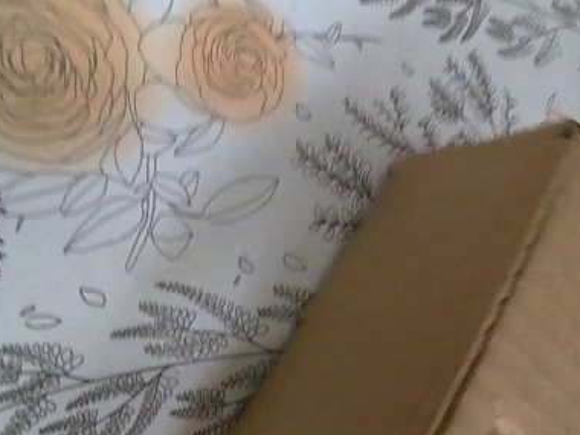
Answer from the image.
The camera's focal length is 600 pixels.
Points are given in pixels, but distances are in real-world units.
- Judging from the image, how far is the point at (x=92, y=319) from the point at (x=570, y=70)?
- The distance is about 17.8 centimetres.
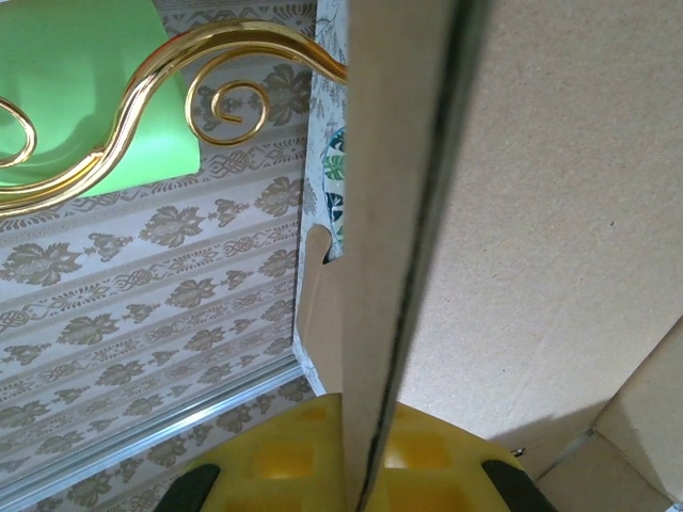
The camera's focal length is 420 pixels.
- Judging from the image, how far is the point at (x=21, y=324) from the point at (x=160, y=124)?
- The distance is about 44.6 centimetres.
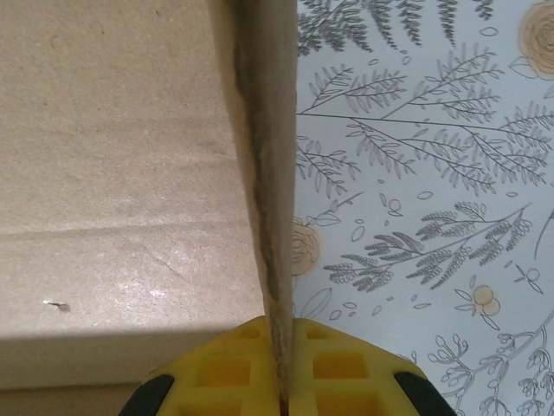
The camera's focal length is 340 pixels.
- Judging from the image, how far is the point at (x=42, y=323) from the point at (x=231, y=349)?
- The distance is about 12.0 centimetres.
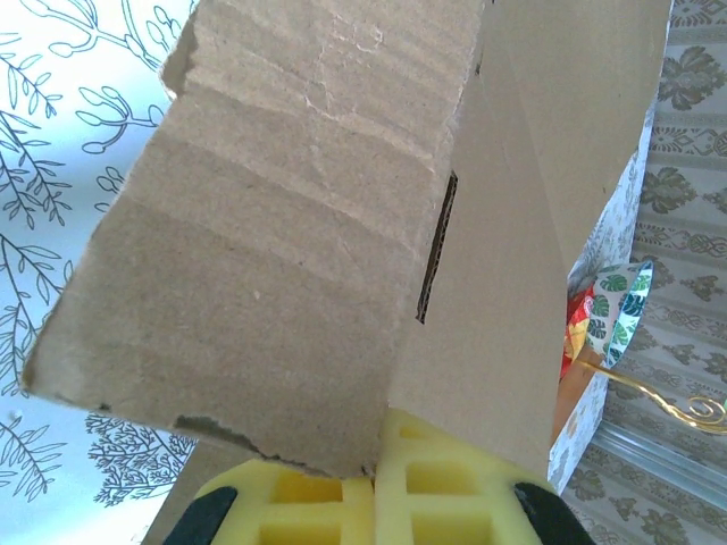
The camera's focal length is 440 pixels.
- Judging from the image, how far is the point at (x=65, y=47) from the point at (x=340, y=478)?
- The distance is about 11.9 centimetres.
